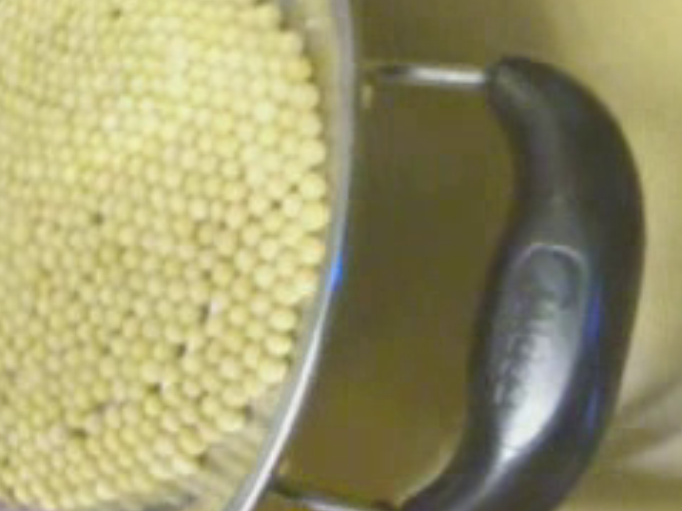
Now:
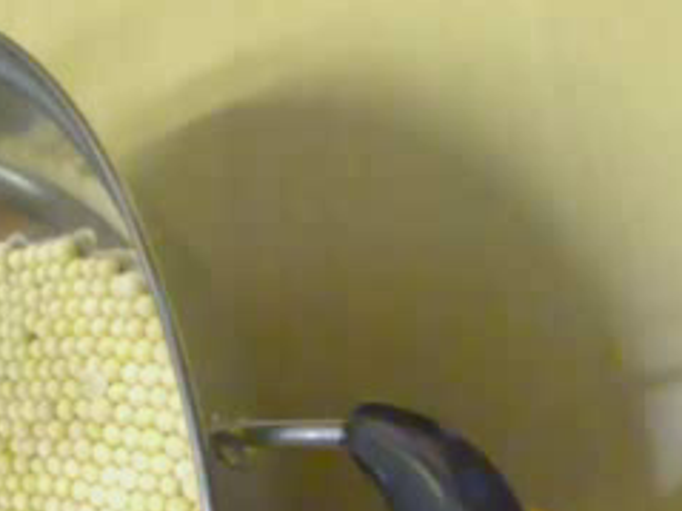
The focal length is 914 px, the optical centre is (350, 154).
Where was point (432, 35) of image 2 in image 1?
out of view
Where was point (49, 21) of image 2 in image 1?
out of view
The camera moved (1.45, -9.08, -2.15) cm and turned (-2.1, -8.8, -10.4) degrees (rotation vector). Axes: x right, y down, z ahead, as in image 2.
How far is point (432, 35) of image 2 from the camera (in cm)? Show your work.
In image 1: out of view, so can't triangulate
Estimated depth ≈ 26.8 cm
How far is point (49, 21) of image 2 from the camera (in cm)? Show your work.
In image 1: out of view, so can't triangulate
Estimated depth ≈ 37.6 cm
